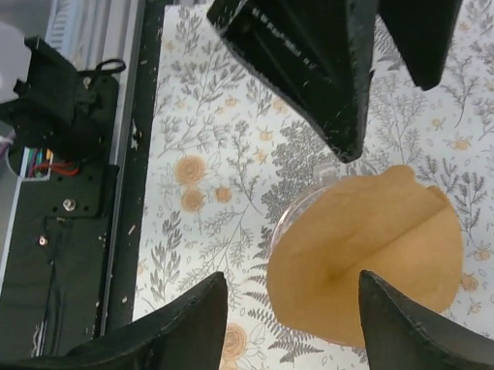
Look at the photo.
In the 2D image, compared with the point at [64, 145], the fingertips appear lower.
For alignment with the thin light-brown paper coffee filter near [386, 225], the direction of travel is right.
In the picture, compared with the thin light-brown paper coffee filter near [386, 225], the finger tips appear lower.
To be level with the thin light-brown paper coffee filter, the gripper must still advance 0.079 metres.
